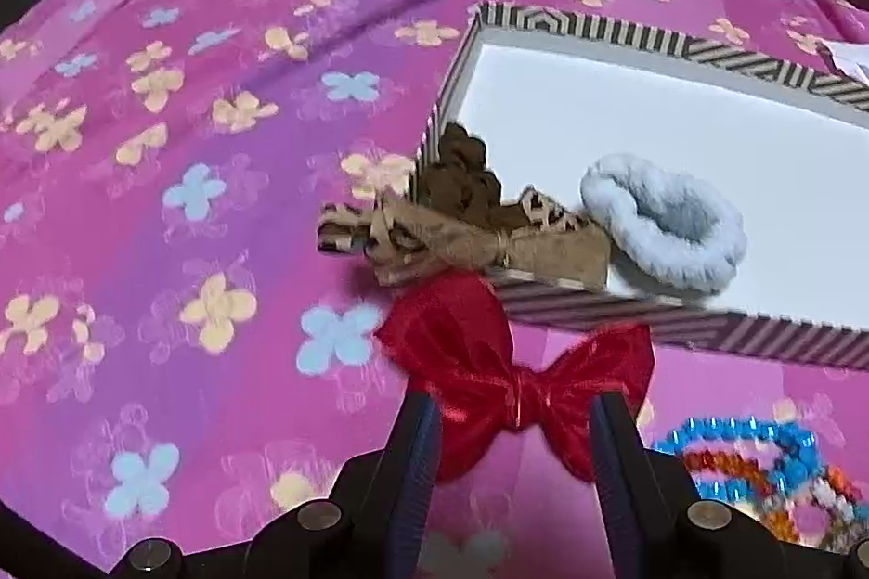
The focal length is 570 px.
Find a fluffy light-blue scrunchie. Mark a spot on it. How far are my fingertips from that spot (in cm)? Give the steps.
Where the fingertips would meet: pixel (517, 409), depth ≈ 13.1 cm
Fluffy light-blue scrunchie: pixel (680, 230), depth ≈ 26.5 cm
Forward = object depth - fingertip depth = 26.5 - 13.1 = 13.4 cm
Right of the fingertips ≈ 7.8 cm
Down from the fingertips ≈ -4.9 cm
Total distance = √(forward² + right² + down²) = √(13.4² + 7.8² + (-4.9)²) = 16.3 cm
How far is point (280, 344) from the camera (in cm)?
23.9
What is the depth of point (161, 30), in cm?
39.9
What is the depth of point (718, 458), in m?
0.219
